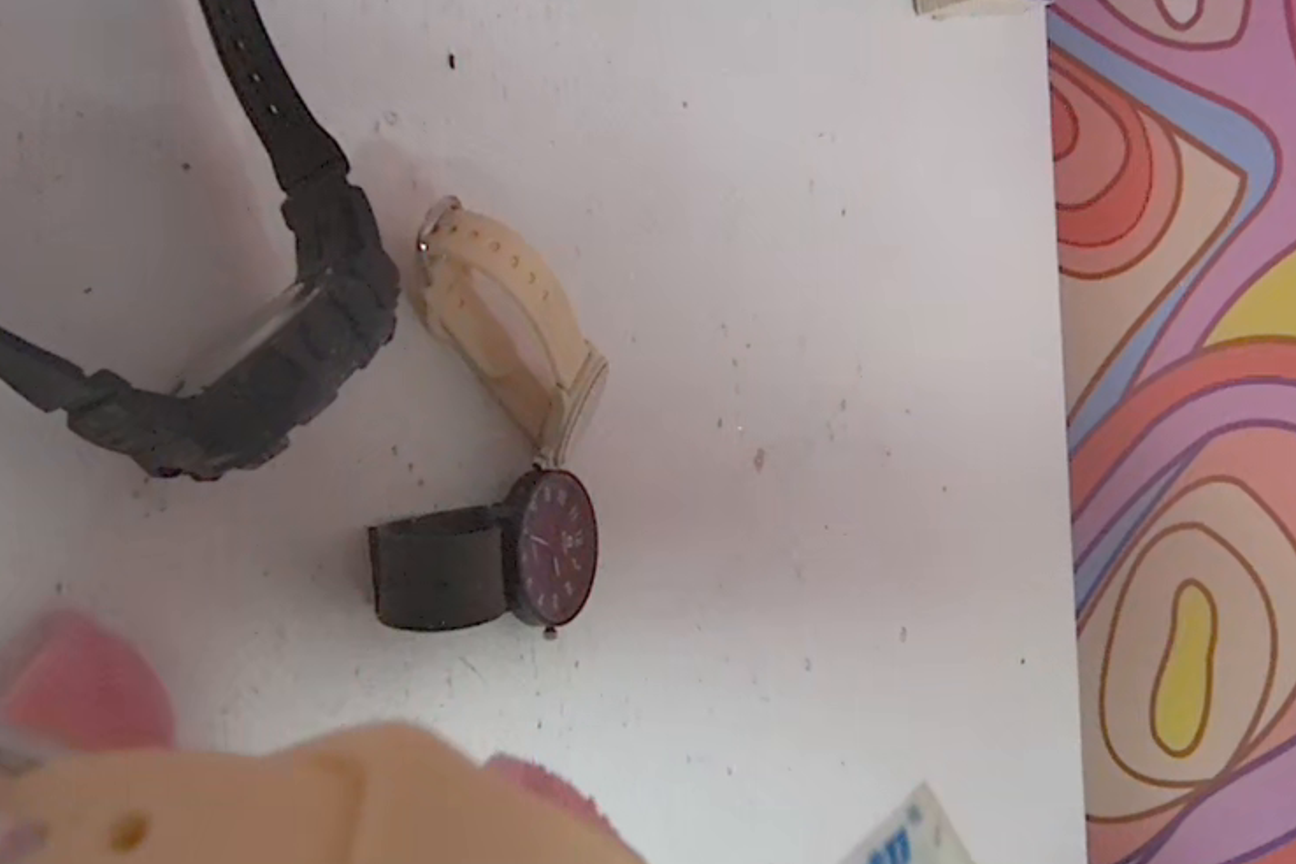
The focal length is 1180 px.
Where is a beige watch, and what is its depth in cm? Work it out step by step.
Position in the image: (482, 271)
Endpoints: (426, 222), (587, 415)
Size in pixels = sqrt((587 - 426)^2 + (415 - 222)^2) = 251 px
True size: about 6.5 cm
Depth = focal length * true size / size in pixels = 1180 * 6.5 / 251 = 30.6 cm
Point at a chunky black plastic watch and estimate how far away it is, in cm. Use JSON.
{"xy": [201, 431], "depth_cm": 21.7}
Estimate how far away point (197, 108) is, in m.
0.258
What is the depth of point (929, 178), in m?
0.556
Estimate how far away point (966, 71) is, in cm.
59.6
